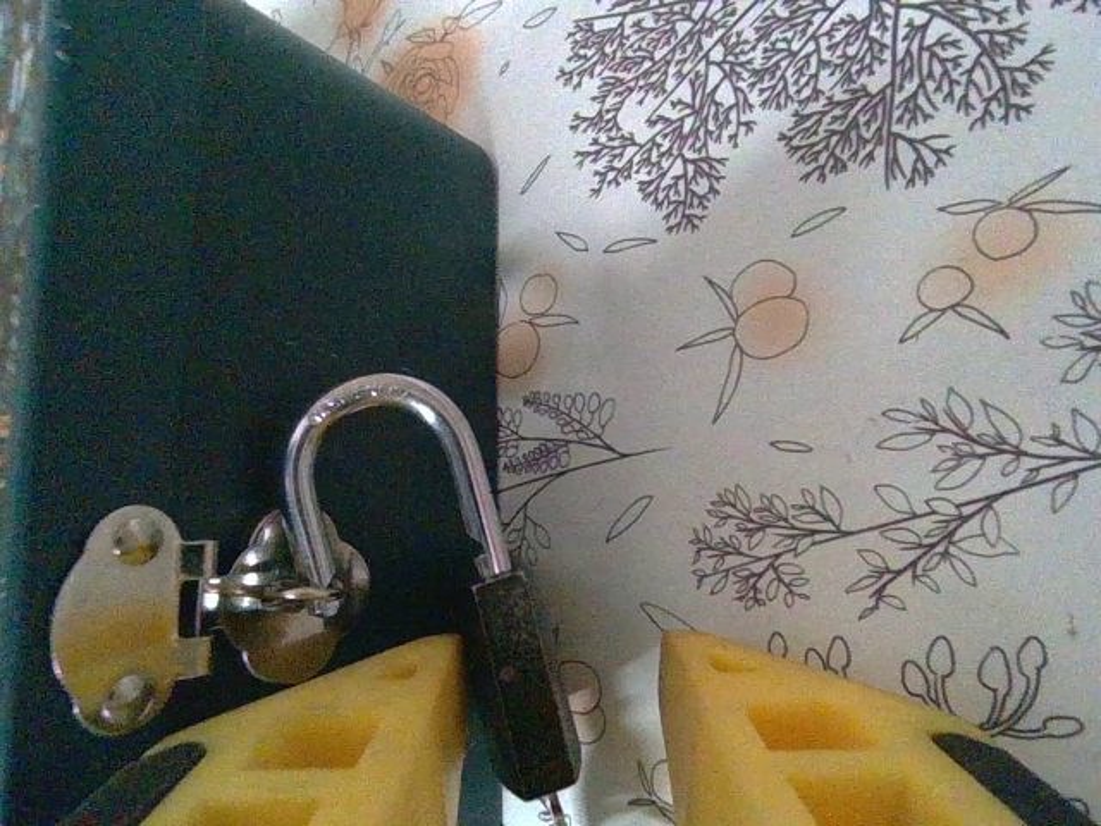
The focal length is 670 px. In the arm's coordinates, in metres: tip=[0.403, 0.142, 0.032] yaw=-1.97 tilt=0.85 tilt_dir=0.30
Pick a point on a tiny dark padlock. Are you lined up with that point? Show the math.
Tiny dark padlock: pixel (520, 678)
Where the gripper would land if lowered straight down: (564, 668)
Gap right in the picture ≈ -0.003 m
Gap up in the picture ≈ -0.001 m
Picture right, in the arm's axes = (cos(yaw), sin(yaw)) = (cos(-1.97), sin(-1.97)) = (-0.389, -0.921)
Picture up, in the arm's axes = (-sin(yaw), cos(yaw)) = (0.921, -0.389)
Move = gap right × picture right + gap up × picture up = -0.003 × (-0.389, -0.921) + (-0.001) × (0.921, -0.389) = (0.000, 0.003) m
Goal = tip + move = (0.403, 0.142) + (0.000, 0.003) = (0.403, 0.145) m
Length of the move = √(0.000² + 0.003²) = 0.003 m
Lined up (within 0.02 m)? 0.003 < 0.02, so yes
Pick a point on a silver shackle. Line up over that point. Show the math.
Silver shackle: pixel (369, 400)
Where the gripper would land if lowered straight down: (564, 668)
Gap right in the picture ≈ -0.012 m
Gap up in the picture ≈ 0.035 m
Picture right, in the arm's axes = (cos(yaw), sin(yaw)) = (cos(-1.97), sin(-1.97)) = (-0.389, -0.921)
Picture up, in the arm's axes = (-sin(yaw), cos(yaw)) = (0.921, -0.389)
Move = gap right × picture right + gap up × picture up = -0.012 × (-0.389, -0.921) + 0.035 × (0.921, -0.389) = (0.037, -0.003) m
Goal = tip + move = (0.403, 0.142) + (0.037, -0.003) = (0.440, 0.139) m
Length of the move = √(0.037² + (-0.003)²) = 0.037 m
Lined up before the move (within 0.02 m)? 0.037 ≥ 0.02, so no
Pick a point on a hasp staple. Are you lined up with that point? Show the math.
Hasp staple: pixel (293, 594)
Where the gripper would land if lowered straight down: (564, 668)
Gap right in the picture ≈ -0.014 m
Gap up in the picture ≈ 0.012 m
Picture right, in the arm's axes = (cos(yaw), sin(yaw)) = (cos(-1.97), sin(-1.97)) = (-0.389, -0.921)
Picture up, in the arm's axes = (-sin(yaw), cos(yaw)) = (0.921, -0.389)
Move = gap right × picture right + gap up × picture up = -0.014 × (-0.389, -0.921) + 0.012 × (0.921, -0.389) = (0.016, 0.008) m
Goal = tip + move = (0.403, 0.142) + (0.016, 0.008) = (0.419, 0.150) m
Length of the move = √(0.016² + 0.008²) = 0.018 m
Lined up (within 0.02 m)? 0.018 < 0.02, so yes
